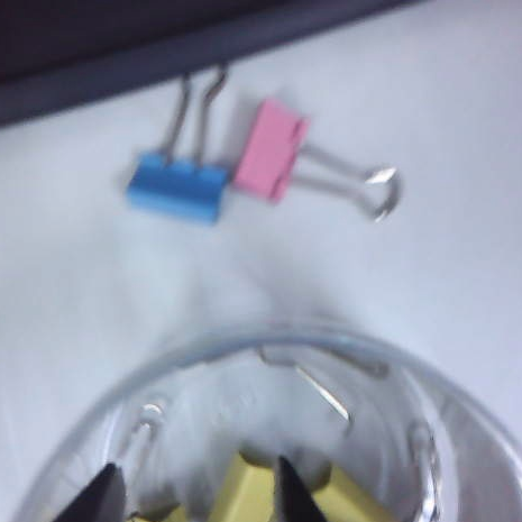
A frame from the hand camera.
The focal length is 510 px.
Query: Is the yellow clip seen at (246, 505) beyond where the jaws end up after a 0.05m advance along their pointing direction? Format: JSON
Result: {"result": false}
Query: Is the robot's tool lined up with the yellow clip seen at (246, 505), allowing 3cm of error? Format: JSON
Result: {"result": false}
